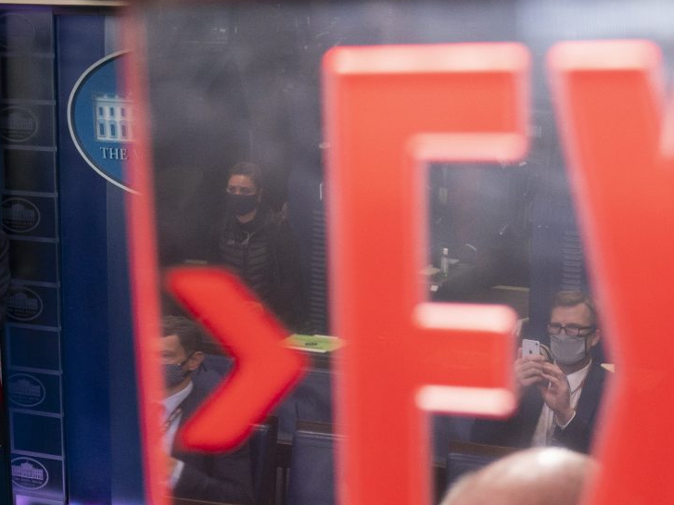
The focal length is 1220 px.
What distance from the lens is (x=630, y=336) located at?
610mm

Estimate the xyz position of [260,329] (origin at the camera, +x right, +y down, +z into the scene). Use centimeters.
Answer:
(-4, 4, 71)

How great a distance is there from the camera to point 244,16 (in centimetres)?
70

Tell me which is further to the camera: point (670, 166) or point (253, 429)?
point (253, 429)

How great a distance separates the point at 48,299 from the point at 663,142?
495 centimetres

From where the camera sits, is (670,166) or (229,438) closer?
(670,166)

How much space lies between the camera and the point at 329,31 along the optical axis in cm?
67

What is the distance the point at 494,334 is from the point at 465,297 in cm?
3

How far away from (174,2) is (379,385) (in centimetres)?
24

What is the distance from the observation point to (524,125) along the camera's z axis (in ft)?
2.06

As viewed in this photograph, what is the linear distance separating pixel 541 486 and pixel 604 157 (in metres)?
0.18

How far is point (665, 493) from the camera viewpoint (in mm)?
616

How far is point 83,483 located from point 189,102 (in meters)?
4.97

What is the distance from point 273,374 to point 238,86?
16 cm

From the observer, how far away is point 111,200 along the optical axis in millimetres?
5154

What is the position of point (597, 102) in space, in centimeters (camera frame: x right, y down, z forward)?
(13, -7, 61)

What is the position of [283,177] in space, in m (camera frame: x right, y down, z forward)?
(-0.03, -0.04, 0.69)

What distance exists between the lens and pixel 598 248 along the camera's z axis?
614 mm

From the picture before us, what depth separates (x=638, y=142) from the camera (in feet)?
1.99

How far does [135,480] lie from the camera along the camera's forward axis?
531 centimetres
